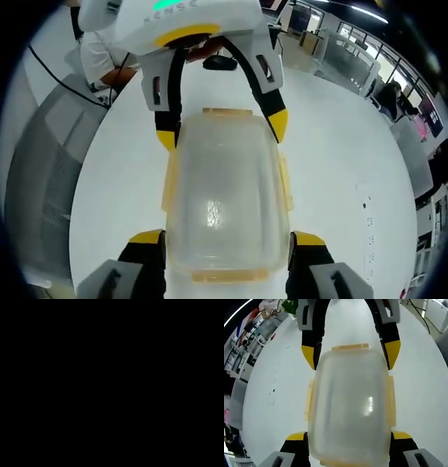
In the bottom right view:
Is it the white tabletop at pixel <273, 398> or point <321, 465> that's farther from the camera?
Answer:
white tabletop at pixel <273, 398>
What is the true 3D distance from the white tabletop at pixel <273, 398> to point <371, 445>? Answer in centimetres. Just the number.
Answer:
33.8
Which is the more faraway one, point <371, 445> or point <332, 383>?
Answer:
point <332, 383>
What depth does the camera see point <364, 377> at? Answer in centimetres. Just the number.
Answer:
15.1
Tell me the distance from the viewpoint to point <301, 371>. Answer in centimetres. Just the number.
Answer:
26.6
Compare point <308, 368> with point <338, 391>: which one is closer to the camera?
Answer:
point <338, 391>
